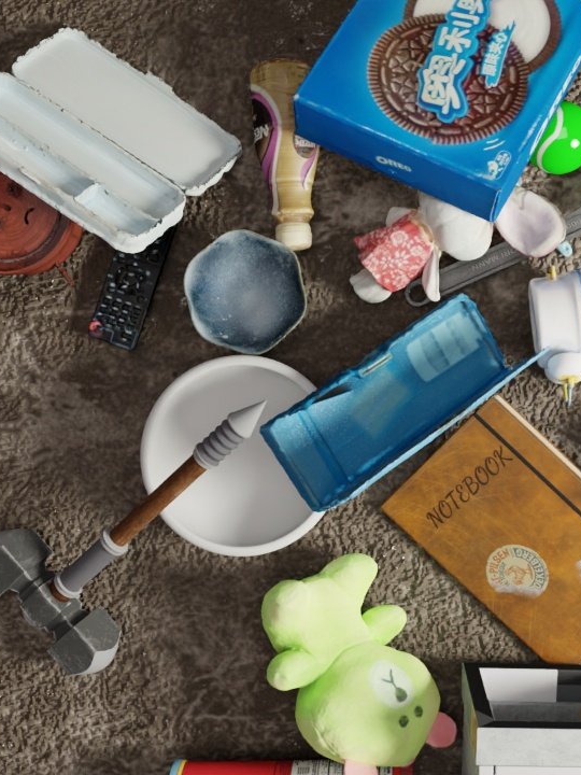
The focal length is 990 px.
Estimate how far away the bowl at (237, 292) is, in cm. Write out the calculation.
Opposite edges: (244, 229), (244, 354)
Actual size ≈ 11.3 cm
Size in pixels = 354 - 229 = 125 px
Distance from the camera = focal length · actual size / size in pixels = 990 · 11.3 / 125 = 89.5 cm
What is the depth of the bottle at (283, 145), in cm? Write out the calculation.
Opposite edges: (276, 60), (299, 251)
Actual size ≈ 17.6 cm
Size in pixels = √((299 - 276)² + (251 - 60)²) = 192 px
Distance from the camera = focal length · actual size / size in pixels = 990 · 17.6 / 192 = 90.8 cm
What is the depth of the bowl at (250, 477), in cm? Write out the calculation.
Opposite edges: (233, 355), (233, 557)
Actual size ≈ 18.3 cm
Size in pixels = 557 - 355 = 202 px
Distance from the camera = focal length · actual size / size in pixels = 990 · 18.3 / 202 = 89.7 cm
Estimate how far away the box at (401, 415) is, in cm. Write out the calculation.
Opposite edges: (310, 508), (543, 352)
Actual size ≈ 23.7 cm
Size in pixels = √((543 - 310)² + (508 - 352)²) = 280 px
Distance from the camera = focal length · actual size / size in pixels = 990 · 23.7 / 280 = 83.8 cm
